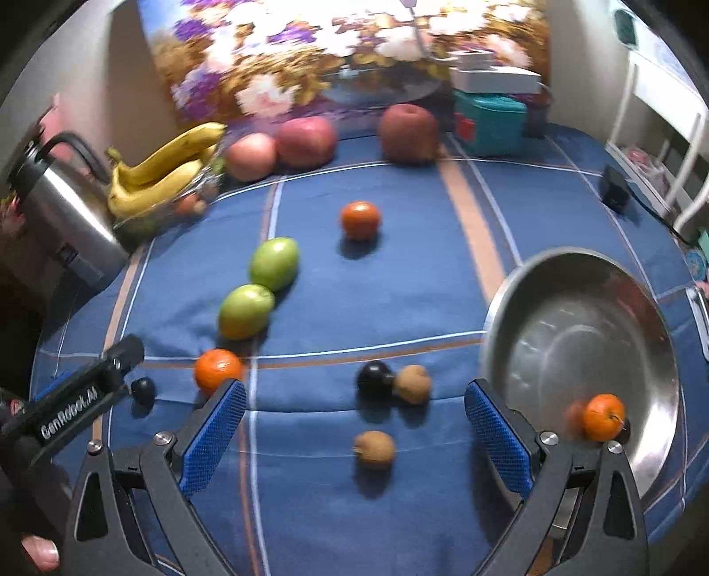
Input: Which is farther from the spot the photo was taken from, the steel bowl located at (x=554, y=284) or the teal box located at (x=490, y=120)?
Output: teal box
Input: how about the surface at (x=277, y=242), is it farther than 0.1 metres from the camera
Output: Yep.
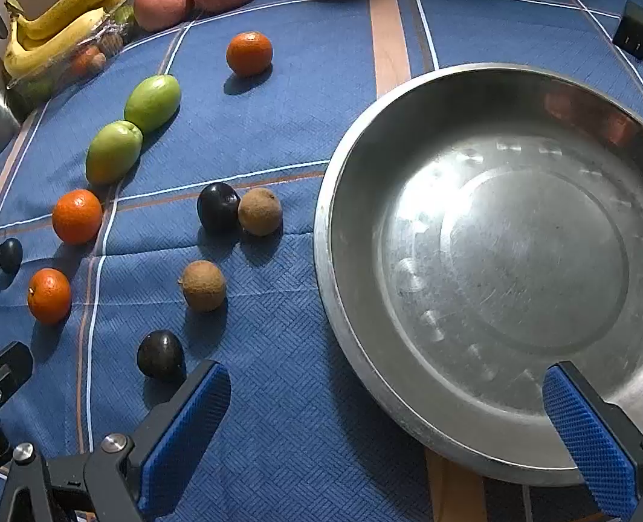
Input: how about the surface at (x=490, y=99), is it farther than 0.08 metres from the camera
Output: Yep.
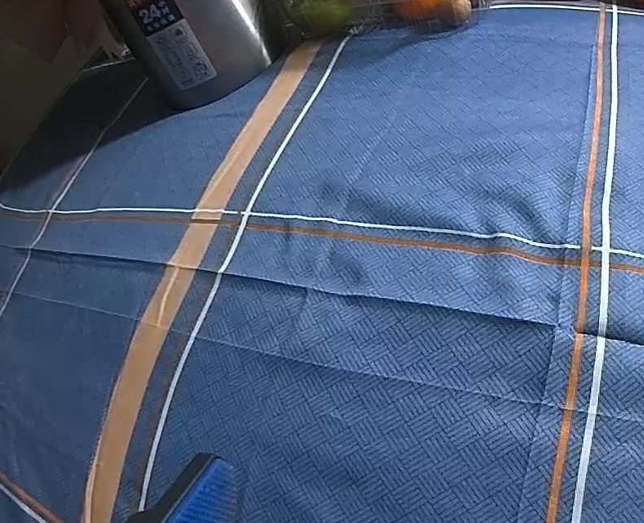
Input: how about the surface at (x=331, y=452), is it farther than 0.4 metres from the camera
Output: Nope.
